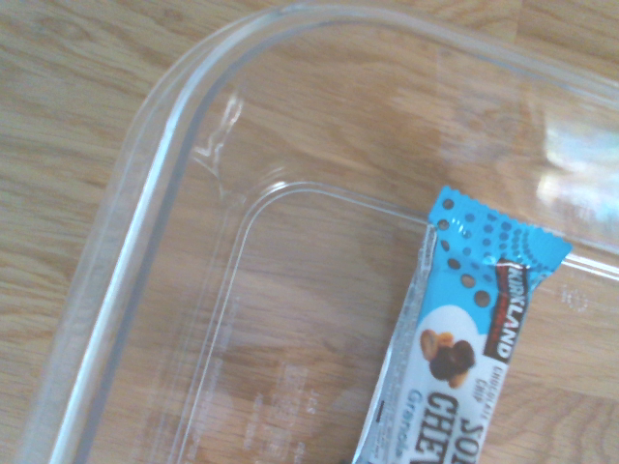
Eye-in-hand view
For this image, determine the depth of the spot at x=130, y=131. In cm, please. 18
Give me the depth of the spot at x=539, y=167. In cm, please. 21
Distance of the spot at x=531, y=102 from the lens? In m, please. 0.21
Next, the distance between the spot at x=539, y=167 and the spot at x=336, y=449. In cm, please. 12
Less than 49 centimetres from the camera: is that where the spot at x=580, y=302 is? Yes.
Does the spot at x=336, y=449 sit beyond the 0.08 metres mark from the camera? Yes.
